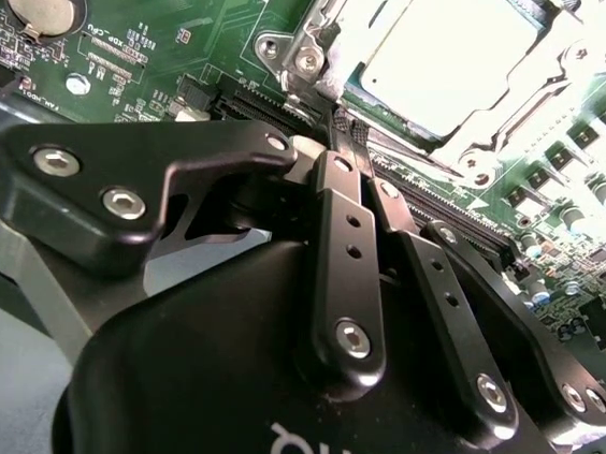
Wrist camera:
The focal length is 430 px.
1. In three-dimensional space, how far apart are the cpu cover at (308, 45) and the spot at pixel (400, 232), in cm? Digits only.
6.5
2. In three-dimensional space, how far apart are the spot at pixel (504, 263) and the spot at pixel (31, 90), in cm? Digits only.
19.9
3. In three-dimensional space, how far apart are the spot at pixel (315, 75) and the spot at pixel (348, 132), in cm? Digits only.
2.2
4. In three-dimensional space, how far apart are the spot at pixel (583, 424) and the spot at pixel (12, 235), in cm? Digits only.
11.7
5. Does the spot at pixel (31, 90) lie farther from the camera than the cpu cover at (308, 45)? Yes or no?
Yes
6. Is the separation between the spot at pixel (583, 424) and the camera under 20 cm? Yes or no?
Yes
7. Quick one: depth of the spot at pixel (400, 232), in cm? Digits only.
11.3
